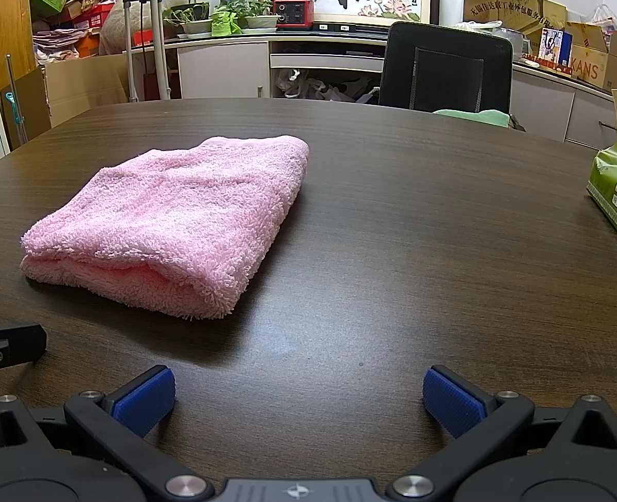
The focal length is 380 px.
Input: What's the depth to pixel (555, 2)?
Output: ~1.44 meters
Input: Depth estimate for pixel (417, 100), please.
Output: ~1.24 meters
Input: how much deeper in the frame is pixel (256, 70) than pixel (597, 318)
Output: ~1.31 meters
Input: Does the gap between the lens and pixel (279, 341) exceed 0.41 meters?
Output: nope
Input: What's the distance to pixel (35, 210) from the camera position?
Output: ~0.29 meters
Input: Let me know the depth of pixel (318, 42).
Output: ~1.47 meters
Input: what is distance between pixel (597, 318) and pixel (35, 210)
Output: ~0.45 meters
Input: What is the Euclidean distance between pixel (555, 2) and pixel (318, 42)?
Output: ~1.39 meters
